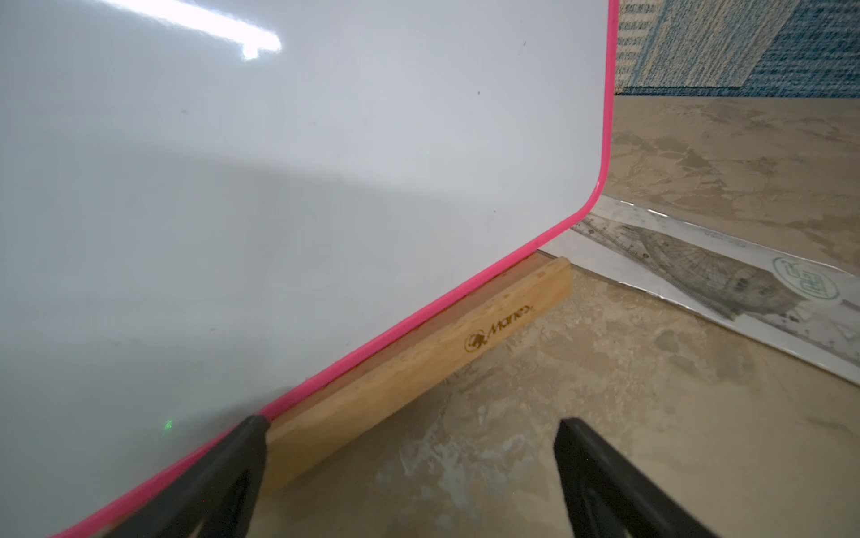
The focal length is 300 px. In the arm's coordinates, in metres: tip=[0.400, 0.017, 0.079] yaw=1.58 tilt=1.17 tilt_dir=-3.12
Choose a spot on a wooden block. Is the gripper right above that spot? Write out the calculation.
Wooden block: pixel (419, 358)
Going straight down, the gripper lands at: (421, 465)
Error right in the image ≈ 0.001 m
Error up in the image ≈ 0.025 m
Image right, in the arm's axes = (cos(yaw), sin(yaw)) = (cos(1.58), sin(1.58)) = (-0.009, 1.000)
Image up, in the arm's axes = (-sin(yaw), cos(yaw)) = (-1.000, -0.009)
Move = error right * image right + error up * image up = 0.001 * (-0.009, 1.000) + 0.025 * (-1.000, -0.009) = (-0.025, 0.001) m
New position = tip + move = (0.400, 0.017) + (-0.025, 0.001) = (0.375, 0.018) m
Distance to move = sqrt((-0.025)^2 + 0.001^2) = 0.025 m
Lined up (within 0.02 m)? 0.025 >= 0.02, so no
